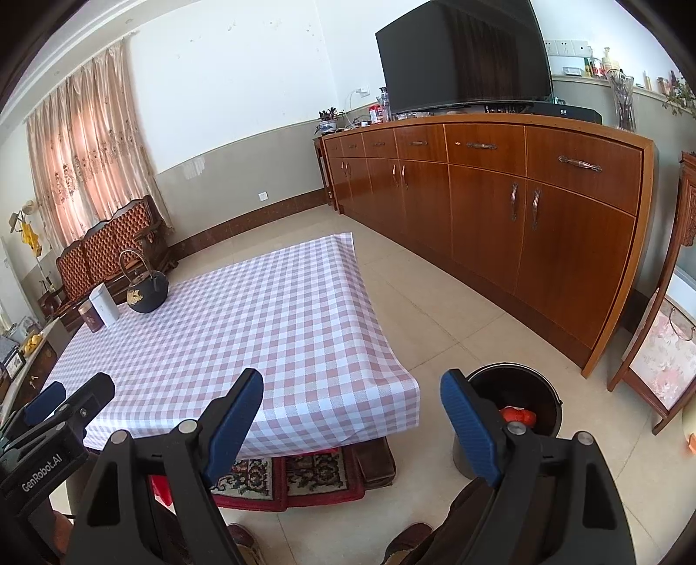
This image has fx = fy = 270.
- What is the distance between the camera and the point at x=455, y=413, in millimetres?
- 96 millimetres
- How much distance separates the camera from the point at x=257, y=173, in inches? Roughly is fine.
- 96 inches
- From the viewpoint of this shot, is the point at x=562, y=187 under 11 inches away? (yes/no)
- no
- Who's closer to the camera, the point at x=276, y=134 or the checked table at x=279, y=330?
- the checked table at x=279, y=330
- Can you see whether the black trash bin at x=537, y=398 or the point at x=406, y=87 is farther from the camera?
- the point at x=406, y=87
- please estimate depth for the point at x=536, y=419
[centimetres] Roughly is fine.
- 46 centimetres
